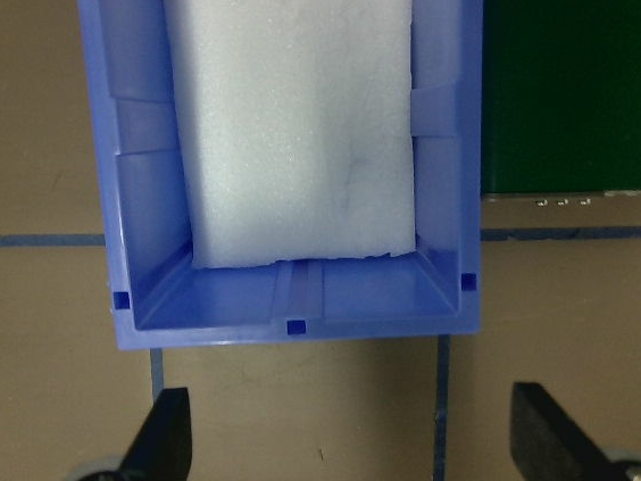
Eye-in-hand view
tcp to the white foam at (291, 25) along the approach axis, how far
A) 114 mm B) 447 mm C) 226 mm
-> C
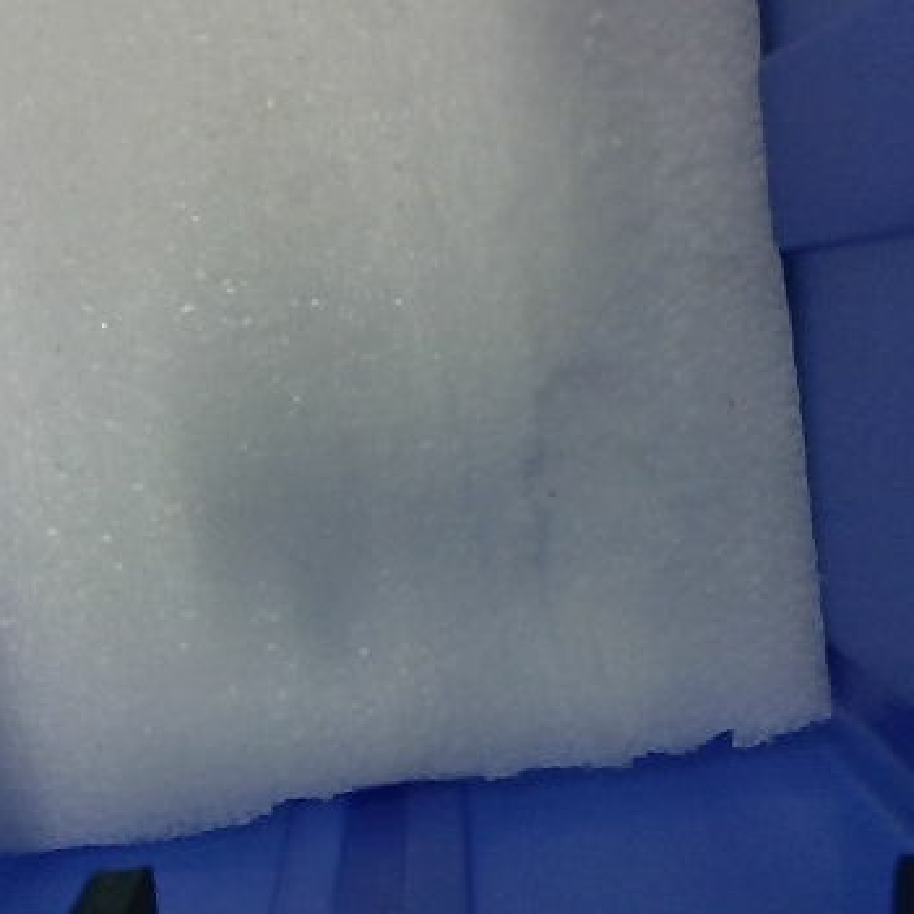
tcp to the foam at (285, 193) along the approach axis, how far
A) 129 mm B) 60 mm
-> B
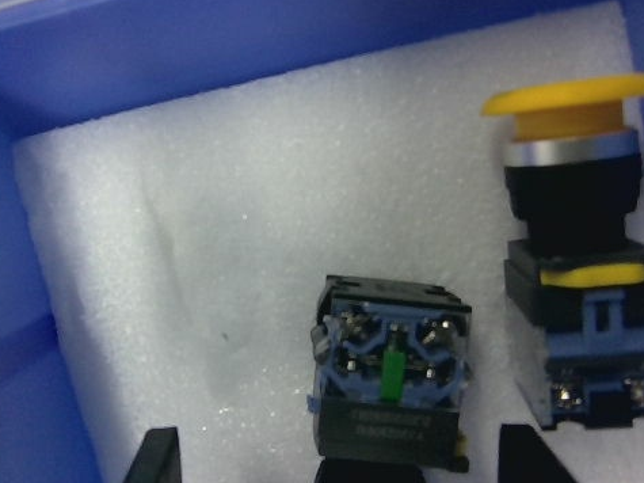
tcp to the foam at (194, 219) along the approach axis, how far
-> 25 mm
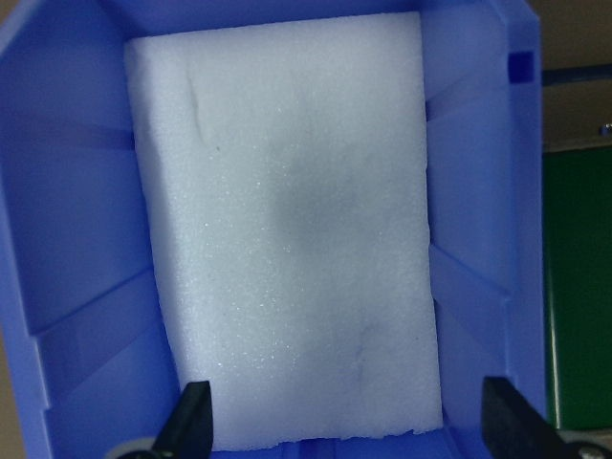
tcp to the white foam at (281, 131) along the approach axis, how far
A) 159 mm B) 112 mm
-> B
